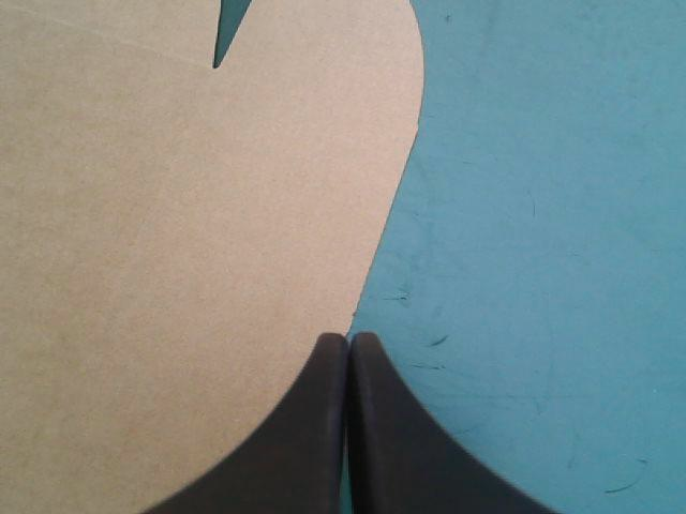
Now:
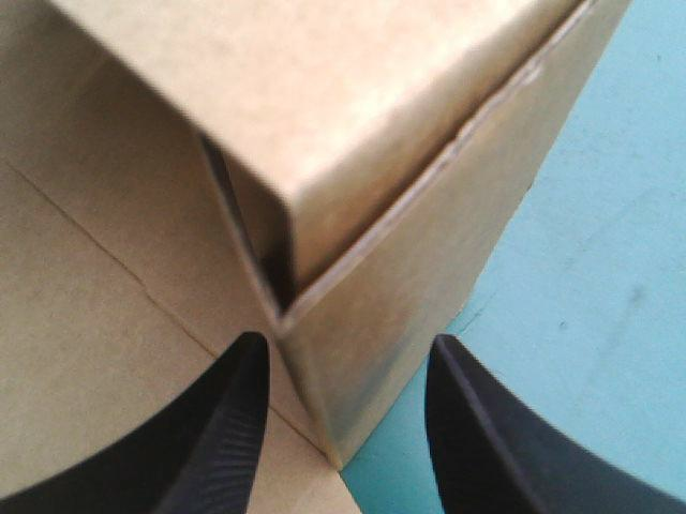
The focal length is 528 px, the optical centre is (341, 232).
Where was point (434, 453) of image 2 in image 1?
on the gripper
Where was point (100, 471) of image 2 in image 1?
on the gripper
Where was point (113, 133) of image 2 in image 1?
out of view
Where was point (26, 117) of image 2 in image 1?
out of view
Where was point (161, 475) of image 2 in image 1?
on the gripper
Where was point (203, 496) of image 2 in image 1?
on the gripper
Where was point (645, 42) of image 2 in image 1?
out of view
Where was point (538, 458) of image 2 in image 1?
on the gripper
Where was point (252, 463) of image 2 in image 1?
on the gripper
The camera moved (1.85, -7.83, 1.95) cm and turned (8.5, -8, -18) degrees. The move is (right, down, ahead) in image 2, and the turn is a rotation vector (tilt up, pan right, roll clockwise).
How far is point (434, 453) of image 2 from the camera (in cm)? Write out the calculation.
Same point in image 1: it moves with the camera, so can't triangulate
Depth by eye ~ 11.1 cm
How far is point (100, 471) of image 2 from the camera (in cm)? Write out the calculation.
Same point in image 1: it moves with the camera, so can't triangulate
Depth by eye ~ 6.7 cm
